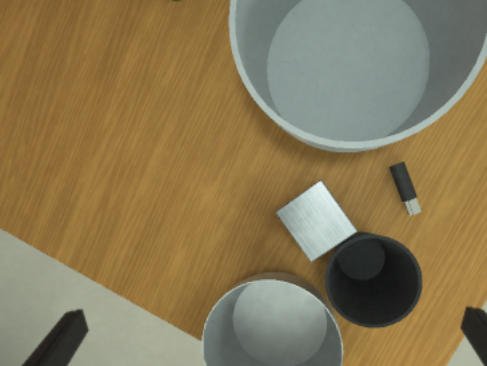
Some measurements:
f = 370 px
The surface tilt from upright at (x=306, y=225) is 90 deg.
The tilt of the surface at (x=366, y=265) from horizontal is 0 deg.
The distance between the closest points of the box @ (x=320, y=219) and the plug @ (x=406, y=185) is 2.2 in.
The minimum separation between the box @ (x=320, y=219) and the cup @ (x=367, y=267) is 0.2 in.
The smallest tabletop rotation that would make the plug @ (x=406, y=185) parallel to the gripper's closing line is 69 deg.
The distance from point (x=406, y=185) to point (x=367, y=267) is 3.7 in.
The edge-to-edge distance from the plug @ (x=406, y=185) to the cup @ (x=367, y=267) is 1.4 in.
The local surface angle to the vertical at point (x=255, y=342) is 90 deg.
